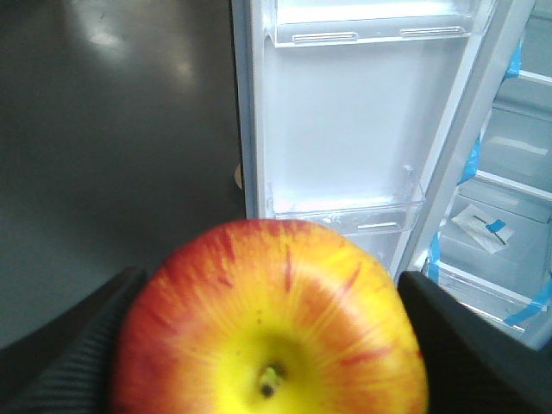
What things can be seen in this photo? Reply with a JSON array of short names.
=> ["red and yellow apple", "black gripper fingers", "open fridge", "clear door shelves", "blue tape", "small white packet", "dark floor"]
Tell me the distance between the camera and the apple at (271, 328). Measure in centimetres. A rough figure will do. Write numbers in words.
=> Nine centimetres.
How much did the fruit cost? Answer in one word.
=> Unknown
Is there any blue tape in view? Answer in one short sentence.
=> Yes, there are pieces of blue tape on the right side.
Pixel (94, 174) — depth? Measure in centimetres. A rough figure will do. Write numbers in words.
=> One hundred ninety-three centimetres.
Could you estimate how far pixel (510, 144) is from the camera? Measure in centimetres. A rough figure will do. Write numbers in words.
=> One hundred twenty-four centimetres.
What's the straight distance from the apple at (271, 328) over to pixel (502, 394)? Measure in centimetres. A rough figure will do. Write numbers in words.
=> Four centimetres.
